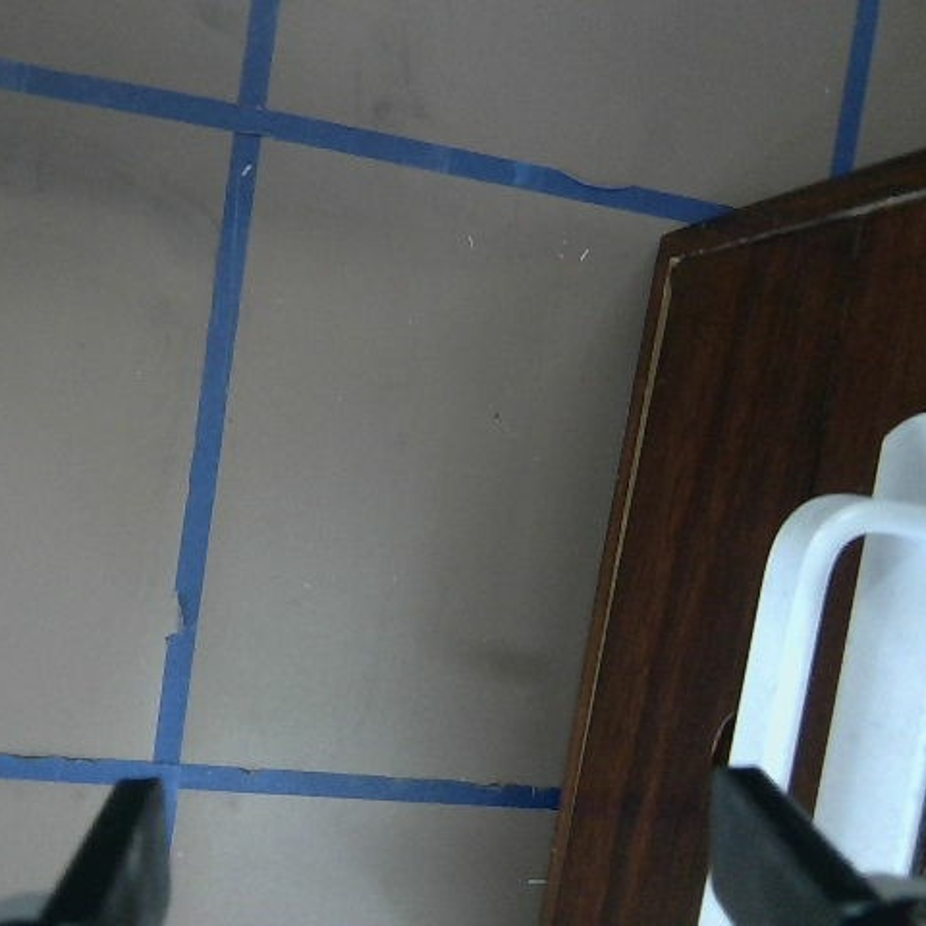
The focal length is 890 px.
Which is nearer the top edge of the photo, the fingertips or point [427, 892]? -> The fingertips.
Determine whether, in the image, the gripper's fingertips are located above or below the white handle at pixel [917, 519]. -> Below.
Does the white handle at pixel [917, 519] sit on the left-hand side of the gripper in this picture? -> Nope.
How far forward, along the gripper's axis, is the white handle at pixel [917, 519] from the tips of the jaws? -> 3.8 cm.
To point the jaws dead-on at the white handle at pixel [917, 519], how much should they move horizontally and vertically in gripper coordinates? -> 10.8 cm to the right; 4.3 cm up.
